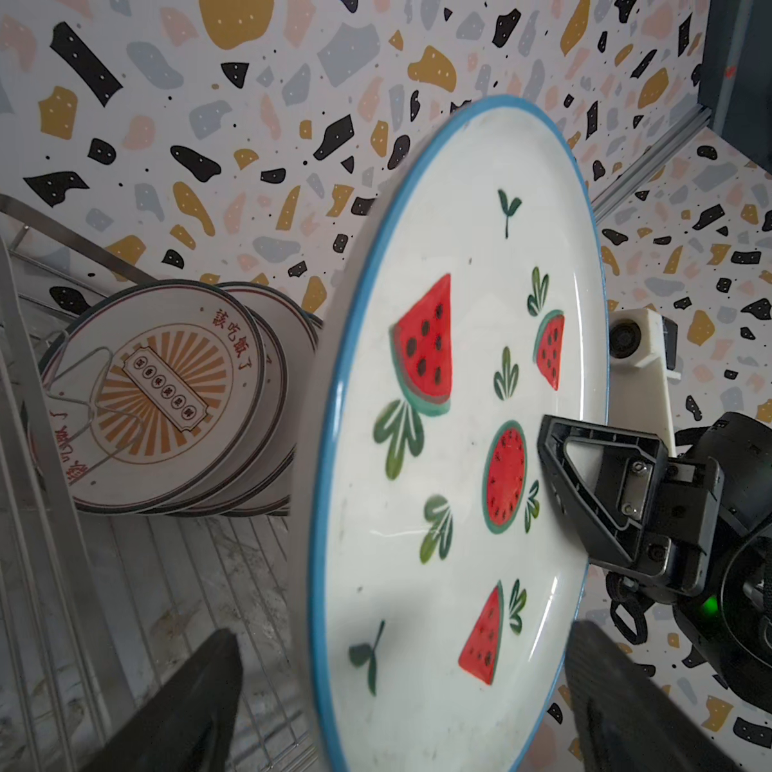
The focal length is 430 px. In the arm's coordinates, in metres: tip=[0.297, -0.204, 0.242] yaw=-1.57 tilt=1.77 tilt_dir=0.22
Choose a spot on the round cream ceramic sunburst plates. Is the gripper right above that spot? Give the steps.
Round cream ceramic sunburst plates: at (167, 401)
Where the gripper would land: (367, 678)
Offset right in the picture ~ -0.127 m
Offset up in the picture ~ 0.235 m
Picture right, in the arm's axes = (cos(yaw), sin(yaw)) = (cos(-1.57), sin(-1.57)) = (0.001, -1.000)
Picture up, in the arm's axes = (-sin(yaw), cos(yaw)) = (1.000, 0.001)
Move = offset right * picture right + offset up * picture up = -0.127 * (0.001, -1.000) + 0.235 * (1.000, 0.001) = (0.235, 0.127) m
New position = tip + move = (0.297, -0.204) + (0.235, 0.127) = (0.532, -0.077) m
Length of the move = sqrt(0.235**2 + 0.127**2) = 0.267 m
Lined up (within 0.02 m)? 0.267 >= 0.02, so no
